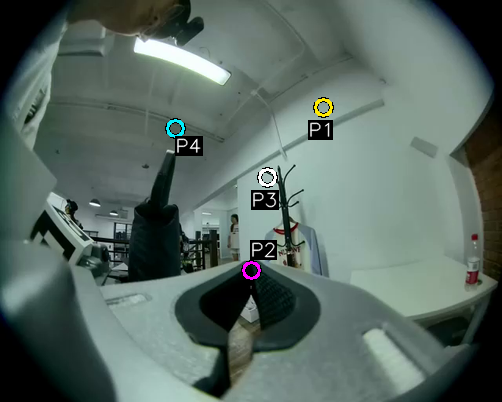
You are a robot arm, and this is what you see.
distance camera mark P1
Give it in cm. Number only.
100.3
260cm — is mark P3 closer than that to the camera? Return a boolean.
true
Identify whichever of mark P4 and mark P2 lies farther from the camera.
mark P4
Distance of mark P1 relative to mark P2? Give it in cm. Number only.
165.0
